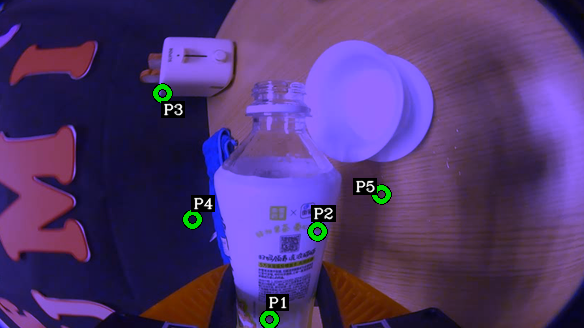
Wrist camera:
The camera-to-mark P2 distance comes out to 0.094 meters.
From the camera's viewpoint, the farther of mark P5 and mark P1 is mark P5.
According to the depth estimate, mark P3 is 0.456 meters from the camera.
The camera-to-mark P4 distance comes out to 0.510 meters.
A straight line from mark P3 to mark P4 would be 0.358 meters long.
